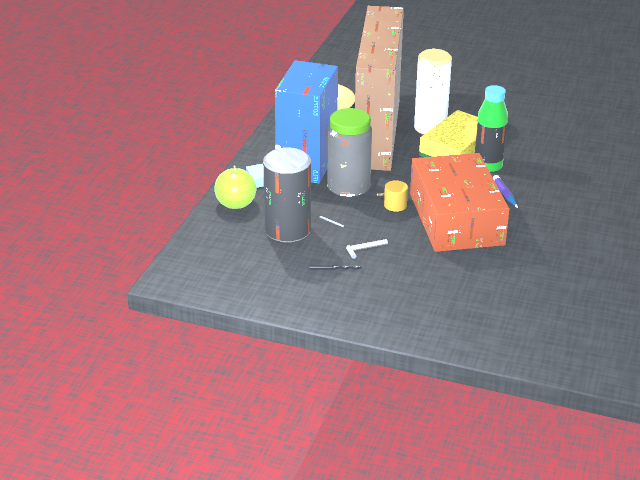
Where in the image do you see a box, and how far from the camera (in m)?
(380,79), 1.833 m

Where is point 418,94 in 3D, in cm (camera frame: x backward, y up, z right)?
(-197.9, 23.2, 15.7)

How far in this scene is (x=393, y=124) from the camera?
1894 mm

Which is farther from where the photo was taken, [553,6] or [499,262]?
[553,6]

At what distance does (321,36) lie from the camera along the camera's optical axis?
3.89m

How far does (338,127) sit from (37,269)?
128.7 cm

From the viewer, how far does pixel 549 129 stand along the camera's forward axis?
2031 mm

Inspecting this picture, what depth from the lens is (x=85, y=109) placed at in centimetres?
349.1

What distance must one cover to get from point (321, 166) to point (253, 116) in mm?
1610

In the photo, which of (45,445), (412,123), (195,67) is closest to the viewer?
(412,123)

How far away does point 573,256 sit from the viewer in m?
1.74

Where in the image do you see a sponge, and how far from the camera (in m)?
(450, 136), 1.942 m

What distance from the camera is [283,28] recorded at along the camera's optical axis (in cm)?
393.6

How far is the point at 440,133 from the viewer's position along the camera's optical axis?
6.395 ft

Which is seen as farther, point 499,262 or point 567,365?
point 499,262

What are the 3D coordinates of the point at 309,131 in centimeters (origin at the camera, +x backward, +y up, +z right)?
(-184.1, 16.1, -1.6)

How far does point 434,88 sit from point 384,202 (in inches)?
9.32

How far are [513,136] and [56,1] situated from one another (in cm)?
247.8

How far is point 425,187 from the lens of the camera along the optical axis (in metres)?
1.76
